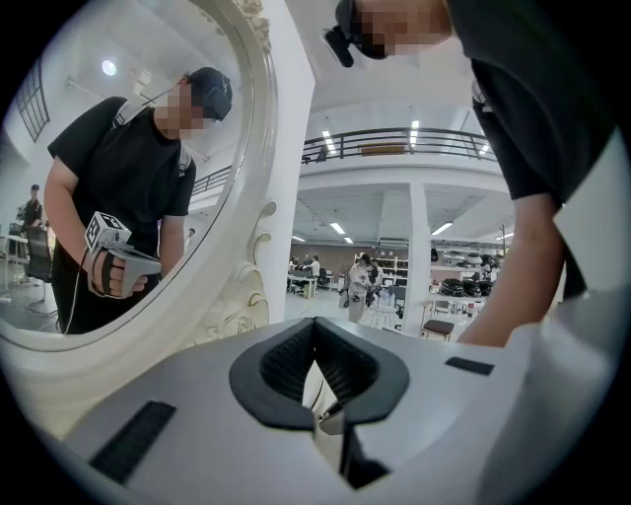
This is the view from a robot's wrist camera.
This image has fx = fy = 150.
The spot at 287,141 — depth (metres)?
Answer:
0.376 m
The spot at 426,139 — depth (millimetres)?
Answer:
2142 mm
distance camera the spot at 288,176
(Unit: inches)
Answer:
16.0 in
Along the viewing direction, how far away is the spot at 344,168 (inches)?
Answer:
91.6 in
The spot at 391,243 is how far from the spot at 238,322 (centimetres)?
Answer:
557.8 cm
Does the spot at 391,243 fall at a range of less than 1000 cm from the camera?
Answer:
Yes
